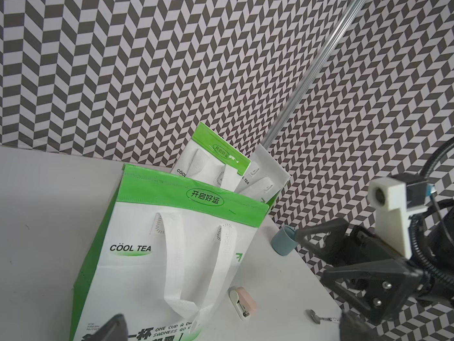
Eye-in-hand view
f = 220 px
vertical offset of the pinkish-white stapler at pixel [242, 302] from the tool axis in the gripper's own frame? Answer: Move the gripper 32.2 centimeters down.
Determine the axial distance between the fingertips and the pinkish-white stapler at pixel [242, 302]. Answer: Roughly 26.8 centimeters ahead of the tips.
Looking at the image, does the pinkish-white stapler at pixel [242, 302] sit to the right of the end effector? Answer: yes
